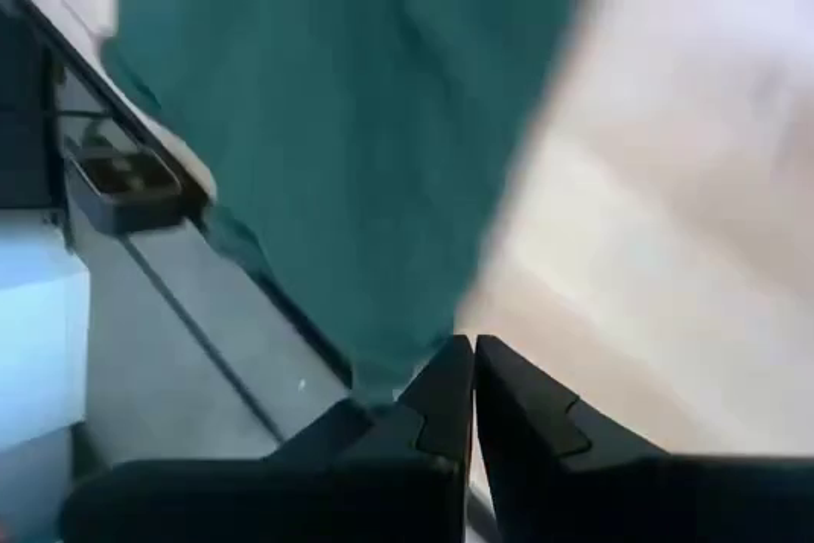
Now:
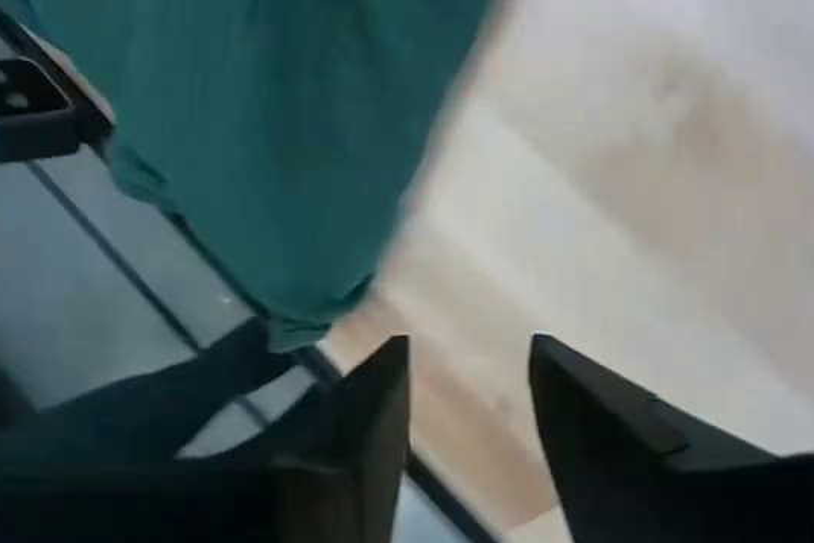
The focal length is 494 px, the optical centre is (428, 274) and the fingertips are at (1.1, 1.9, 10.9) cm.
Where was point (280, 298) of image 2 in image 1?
[361, 348]
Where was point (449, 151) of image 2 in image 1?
[529, 188]
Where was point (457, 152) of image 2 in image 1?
[537, 189]
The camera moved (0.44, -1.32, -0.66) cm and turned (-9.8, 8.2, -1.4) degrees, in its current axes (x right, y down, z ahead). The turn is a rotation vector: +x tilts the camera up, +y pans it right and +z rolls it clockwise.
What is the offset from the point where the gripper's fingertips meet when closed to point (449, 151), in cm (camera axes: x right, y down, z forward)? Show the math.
Match in image 1: (529, 188)
Lens distortion: small
Without the rotation = (529, 188) rotated by (9.8, -8.2, 1.4) degrees = (463, 102)
Shift in y = 102 - 151 = -49 px
Pixels from centre = 102 - 274 = -172 px
Depth = (focal length * move down - pixels from centre * move ahead) / shift = (494 * (-1.32) - (-172) * (-0.66)) / (-49) = (-652.08 - 113.52) / (-49) = -765.6 / (-49) = 15.6 cm
Right of the camera = (x - centre x) * depth / focal length = (449 - 428) * 15.6 / 494 = 0.7 cm
Down from the camera = (y - centre y) * depth / focal length = (151 - 274) * 15.6 / 494 = -3.9 cm
From the fingertips = (right, down, depth) - fingertips = (0.7, -3.9, 15.6) - (1.1, 1.9, 10.9) = (-0.4, -5.8, 4.7) cm
Between the fingers? no
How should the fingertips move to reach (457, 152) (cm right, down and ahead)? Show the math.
Match in image 1: (537, 189)
Lens distortion: small
Without the rotation = (537, 189) rotated by (9.8, -8.2, 1.4) degrees = (471, 103)
Shift in y = 103 - 152 = -49 px
Pixels from centre = 103 - 274 = -171 px
Depth = (focal length * move down - pixels from centre * move ahead) / shift = (494 * (-1.32) - (-171) * (-0.66)) / (-49) = (-652.08 - 112.86) / (-49) = -764.94 / (-49) = 15.6 cm
Right of the camera = (x - centre x) * depth / focal length = (457 - 428) * 15.6 / 494 = 0.9 cm
Down from the camera = (y - centre y) * depth / focal length = (152 - 274) * 15.6 / 494 = -3.9 cm
From the fingertips = (right, down, depth) - fingertips = (0.9, -3.9, 15.6) - (1.1, 1.9, 10.9) = (-0.2, -5.8, 4.7) cm
Between the fingers? no
